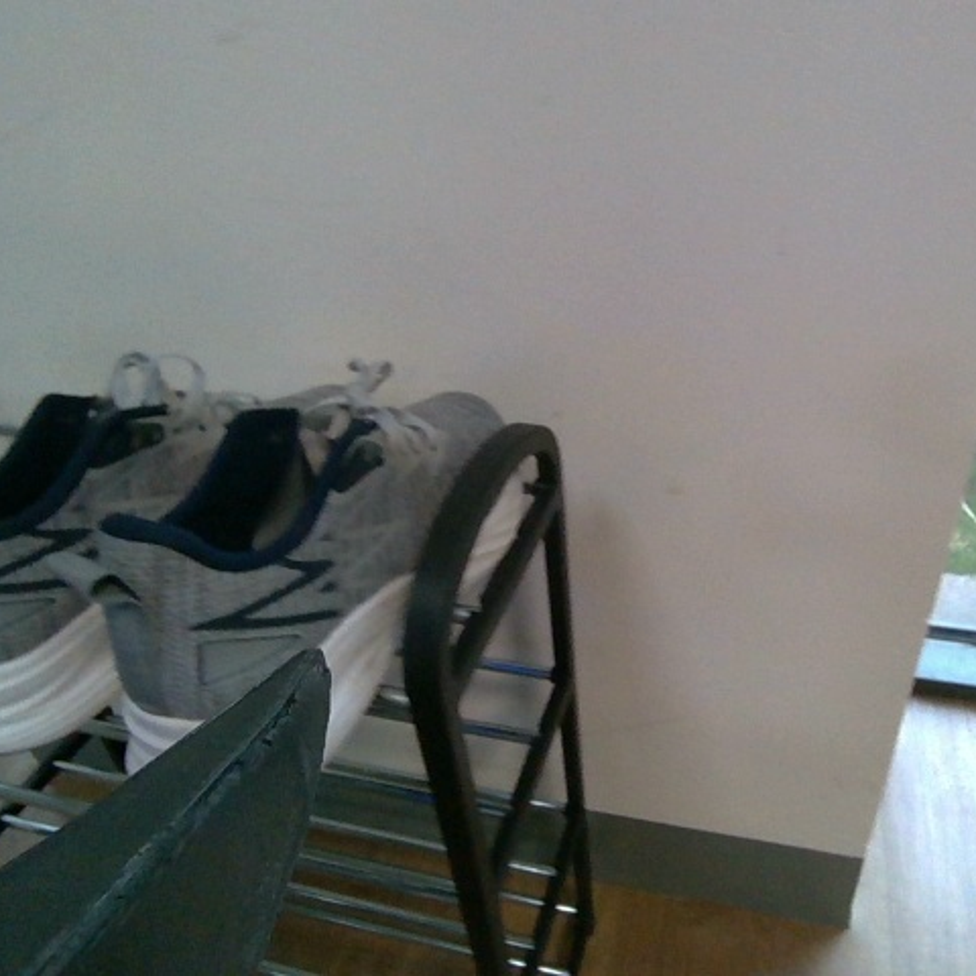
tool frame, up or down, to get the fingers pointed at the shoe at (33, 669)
down

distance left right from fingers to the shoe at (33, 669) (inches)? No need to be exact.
left: 10 inches

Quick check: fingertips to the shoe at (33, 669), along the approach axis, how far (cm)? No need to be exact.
around 19 centimetres

